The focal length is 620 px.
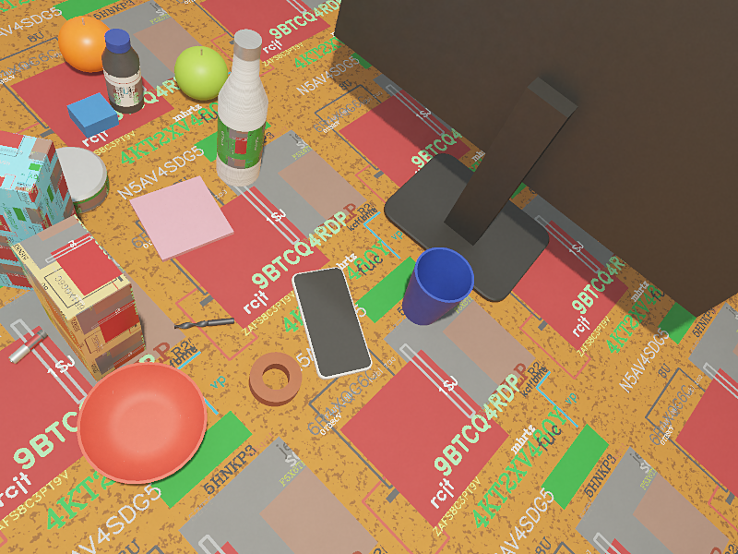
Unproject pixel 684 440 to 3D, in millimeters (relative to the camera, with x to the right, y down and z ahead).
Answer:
(425, 221, 830)

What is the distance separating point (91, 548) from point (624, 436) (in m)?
0.648

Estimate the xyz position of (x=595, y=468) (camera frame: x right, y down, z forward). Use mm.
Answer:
(287, 243, 781)

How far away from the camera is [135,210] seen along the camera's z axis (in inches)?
31.23

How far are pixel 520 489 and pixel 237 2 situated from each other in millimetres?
865

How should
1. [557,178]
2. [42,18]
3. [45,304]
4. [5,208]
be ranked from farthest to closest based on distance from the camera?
[42,18] > [557,178] > [45,304] > [5,208]

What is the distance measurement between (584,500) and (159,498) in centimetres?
50.0

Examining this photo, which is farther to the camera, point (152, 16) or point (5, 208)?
point (152, 16)

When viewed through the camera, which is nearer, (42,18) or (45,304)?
(45,304)

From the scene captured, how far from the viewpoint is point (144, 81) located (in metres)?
0.901

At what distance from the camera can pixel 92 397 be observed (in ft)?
2.149

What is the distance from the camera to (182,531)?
640 mm

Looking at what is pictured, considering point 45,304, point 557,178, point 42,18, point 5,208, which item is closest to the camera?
point 5,208

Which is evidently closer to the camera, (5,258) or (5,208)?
(5,208)

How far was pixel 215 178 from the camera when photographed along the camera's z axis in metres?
0.852

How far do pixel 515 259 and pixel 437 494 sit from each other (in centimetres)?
35.4

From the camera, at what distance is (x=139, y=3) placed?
971mm

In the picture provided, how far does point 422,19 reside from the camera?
28.61 inches

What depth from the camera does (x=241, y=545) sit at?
64.7 centimetres

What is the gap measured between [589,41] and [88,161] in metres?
0.605

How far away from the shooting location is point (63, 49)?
0.840 meters

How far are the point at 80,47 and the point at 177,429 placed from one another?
0.533 m

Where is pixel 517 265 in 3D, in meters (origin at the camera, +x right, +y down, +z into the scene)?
(0.215, -0.017, 0.890)
